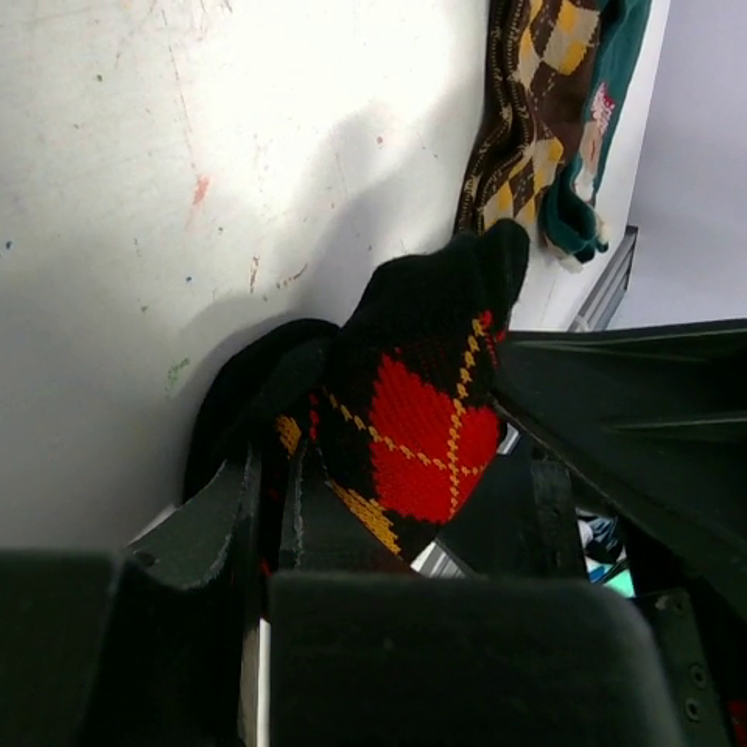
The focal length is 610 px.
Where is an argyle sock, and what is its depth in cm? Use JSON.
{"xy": [383, 392], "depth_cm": 13.6}
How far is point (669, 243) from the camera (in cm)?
59.8
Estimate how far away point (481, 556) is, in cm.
20.2
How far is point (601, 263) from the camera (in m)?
0.51
